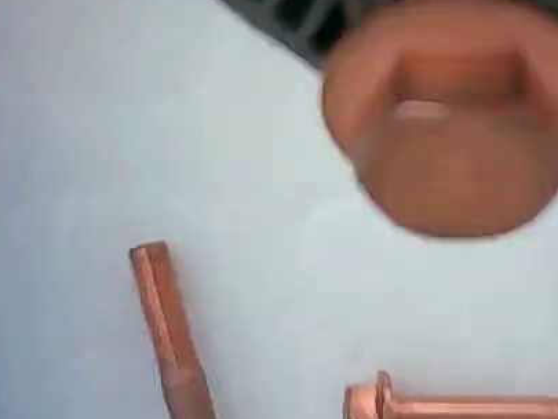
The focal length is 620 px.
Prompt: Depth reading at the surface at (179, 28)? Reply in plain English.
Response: Its depth is about 29.1 cm.

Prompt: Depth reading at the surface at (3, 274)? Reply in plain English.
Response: Its depth is about 29.7 cm.

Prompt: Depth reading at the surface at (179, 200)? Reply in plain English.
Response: Its depth is about 29.3 cm.

